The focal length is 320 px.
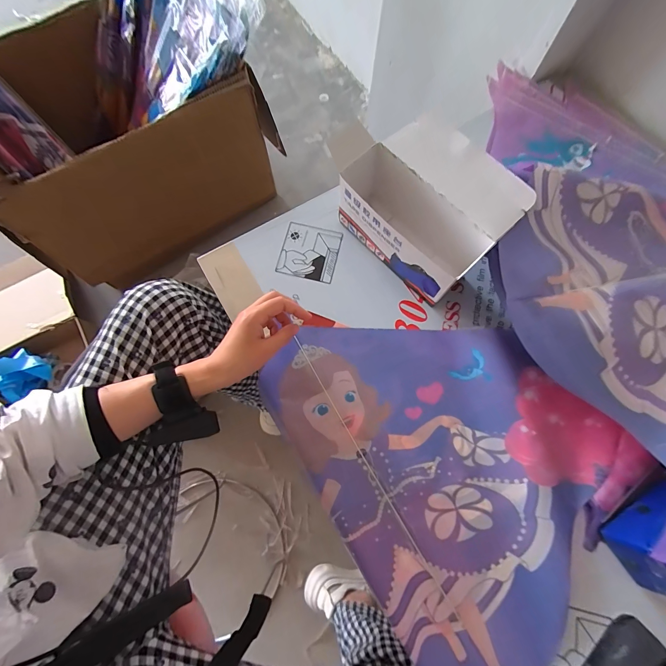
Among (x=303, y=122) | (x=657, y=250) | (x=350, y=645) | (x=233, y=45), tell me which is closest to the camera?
(x=657, y=250)

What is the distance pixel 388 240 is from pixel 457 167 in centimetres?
13.1

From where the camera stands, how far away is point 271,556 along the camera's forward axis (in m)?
0.780

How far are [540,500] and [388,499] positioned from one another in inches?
7.41

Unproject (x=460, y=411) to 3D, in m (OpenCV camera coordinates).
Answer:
(0.178, 0.109, 0.442)

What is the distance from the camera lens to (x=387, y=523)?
1.317ft

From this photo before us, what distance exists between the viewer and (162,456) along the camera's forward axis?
1.288 ft

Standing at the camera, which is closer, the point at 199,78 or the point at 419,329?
the point at 419,329

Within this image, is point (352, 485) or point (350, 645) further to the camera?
point (350, 645)

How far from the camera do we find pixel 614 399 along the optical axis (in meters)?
0.384

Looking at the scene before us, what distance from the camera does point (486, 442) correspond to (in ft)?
1.408

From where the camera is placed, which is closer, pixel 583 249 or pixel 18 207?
pixel 583 249

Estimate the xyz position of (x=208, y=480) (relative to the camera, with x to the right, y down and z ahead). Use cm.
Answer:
(-33.6, 39.8, 85.5)

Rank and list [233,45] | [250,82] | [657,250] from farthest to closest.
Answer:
[250,82]
[233,45]
[657,250]

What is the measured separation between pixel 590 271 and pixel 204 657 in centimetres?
64.9

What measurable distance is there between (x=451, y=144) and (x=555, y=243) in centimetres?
19.3

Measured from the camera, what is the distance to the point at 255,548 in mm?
791

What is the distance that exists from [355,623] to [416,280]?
23.37 inches

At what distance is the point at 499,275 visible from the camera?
0.394 meters

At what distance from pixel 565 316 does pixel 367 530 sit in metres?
0.361

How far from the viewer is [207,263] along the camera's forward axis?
0.504 m

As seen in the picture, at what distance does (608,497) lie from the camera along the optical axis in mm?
406

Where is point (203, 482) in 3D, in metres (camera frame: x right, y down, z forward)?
(-0.347, 0.400, 0.848)
